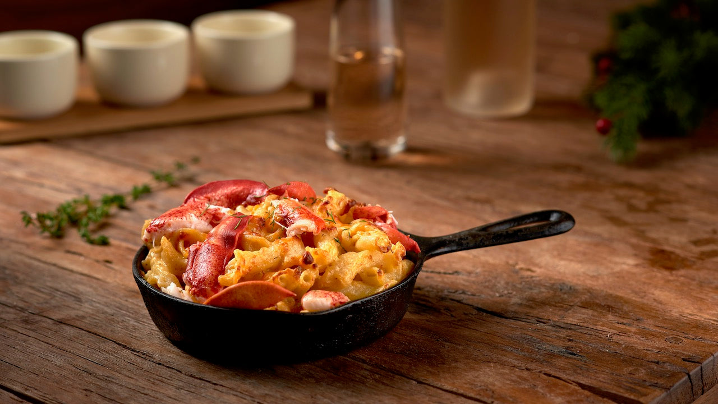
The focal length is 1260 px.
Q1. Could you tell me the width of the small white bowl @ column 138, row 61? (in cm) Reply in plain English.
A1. 8.5 cm, roughly.

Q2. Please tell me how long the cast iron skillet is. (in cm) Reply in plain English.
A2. 22.3 cm, roughly.

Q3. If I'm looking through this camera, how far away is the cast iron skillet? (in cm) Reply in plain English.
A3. Its depth is about 67.2 cm.

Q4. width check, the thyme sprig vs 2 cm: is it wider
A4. yes

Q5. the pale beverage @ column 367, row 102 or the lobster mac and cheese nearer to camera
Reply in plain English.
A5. The lobster mac and cheese is closest.

